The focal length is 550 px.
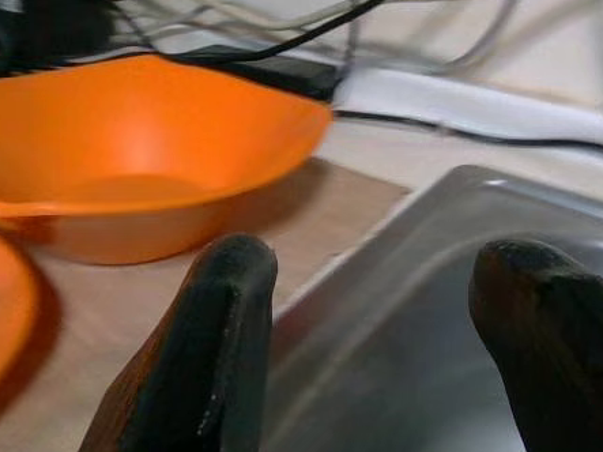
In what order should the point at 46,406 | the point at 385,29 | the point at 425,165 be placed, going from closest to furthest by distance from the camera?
the point at 46,406 → the point at 425,165 → the point at 385,29

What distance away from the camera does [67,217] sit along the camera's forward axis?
7.25 inches

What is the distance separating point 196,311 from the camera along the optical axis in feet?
0.239

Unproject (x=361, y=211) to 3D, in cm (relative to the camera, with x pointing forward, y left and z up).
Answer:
(30.2, -3.3, 0.8)

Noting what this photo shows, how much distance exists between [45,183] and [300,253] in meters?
0.144

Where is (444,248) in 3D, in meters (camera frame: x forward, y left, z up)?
(0.274, -0.073, -0.011)

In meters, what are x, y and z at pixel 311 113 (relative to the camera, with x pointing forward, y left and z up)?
(0.270, -0.005, 0.055)

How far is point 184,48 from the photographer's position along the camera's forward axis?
1.720ft

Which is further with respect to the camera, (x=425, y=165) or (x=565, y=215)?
(x=425, y=165)

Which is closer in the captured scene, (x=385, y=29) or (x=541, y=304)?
(x=541, y=304)

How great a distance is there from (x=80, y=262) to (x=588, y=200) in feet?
0.915

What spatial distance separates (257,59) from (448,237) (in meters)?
0.238

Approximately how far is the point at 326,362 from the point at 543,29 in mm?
292

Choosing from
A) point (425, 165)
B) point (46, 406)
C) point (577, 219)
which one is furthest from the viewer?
point (425, 165)

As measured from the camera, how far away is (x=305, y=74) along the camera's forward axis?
0.436m

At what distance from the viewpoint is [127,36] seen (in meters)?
0.584

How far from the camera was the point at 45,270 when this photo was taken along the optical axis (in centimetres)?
22.9

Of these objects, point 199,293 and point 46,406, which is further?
point 46,406

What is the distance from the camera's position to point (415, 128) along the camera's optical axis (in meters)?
0.411

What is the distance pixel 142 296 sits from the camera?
0.226 m

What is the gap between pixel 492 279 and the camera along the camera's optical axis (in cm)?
9.1

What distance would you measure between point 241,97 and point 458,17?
0.186 m

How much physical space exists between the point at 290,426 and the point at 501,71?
31.7 cm
